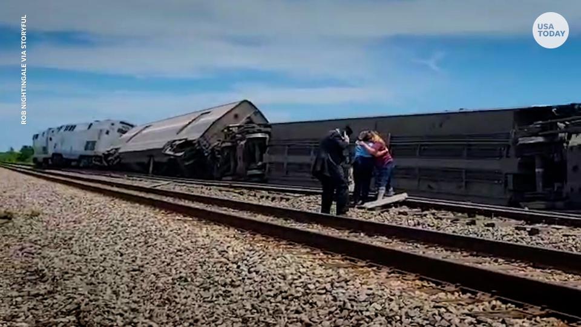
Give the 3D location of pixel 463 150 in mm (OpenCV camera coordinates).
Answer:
(3596, -271, 13750)

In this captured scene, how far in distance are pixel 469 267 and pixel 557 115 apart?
8.43 meters

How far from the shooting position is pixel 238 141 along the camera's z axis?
75.1 ft

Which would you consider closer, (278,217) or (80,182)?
(278,217)

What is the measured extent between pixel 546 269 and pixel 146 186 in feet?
54.2

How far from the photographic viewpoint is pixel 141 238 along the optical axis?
8.77 meters

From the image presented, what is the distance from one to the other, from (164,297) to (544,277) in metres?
3.26

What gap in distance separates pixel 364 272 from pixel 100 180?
1957 centimetres

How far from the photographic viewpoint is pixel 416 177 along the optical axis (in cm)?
1491

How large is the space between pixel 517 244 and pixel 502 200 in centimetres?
617

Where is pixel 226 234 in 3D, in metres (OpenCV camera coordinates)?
(-0.87, 0.97, 8.98)

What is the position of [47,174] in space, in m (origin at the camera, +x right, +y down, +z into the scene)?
(-11.69, 0.51, 31.80)

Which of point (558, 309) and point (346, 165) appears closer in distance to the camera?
point (558, 309)

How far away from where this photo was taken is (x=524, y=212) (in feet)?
32.9

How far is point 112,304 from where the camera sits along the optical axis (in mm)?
5105

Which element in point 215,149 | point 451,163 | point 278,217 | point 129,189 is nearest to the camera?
point 278,217

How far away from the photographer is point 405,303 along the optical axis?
4777 mm

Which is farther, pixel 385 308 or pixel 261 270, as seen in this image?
pixel 261 270

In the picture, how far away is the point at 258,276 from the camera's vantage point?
19.6 ft

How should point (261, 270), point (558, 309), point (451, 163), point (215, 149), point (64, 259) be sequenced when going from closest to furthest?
point (558, 309), point (261, 270), point (64, 259), point (451, 163), point (215, 149)

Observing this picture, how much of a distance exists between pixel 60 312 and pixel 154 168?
2369 cm

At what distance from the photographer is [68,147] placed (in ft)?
130

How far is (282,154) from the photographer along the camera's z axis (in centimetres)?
2081
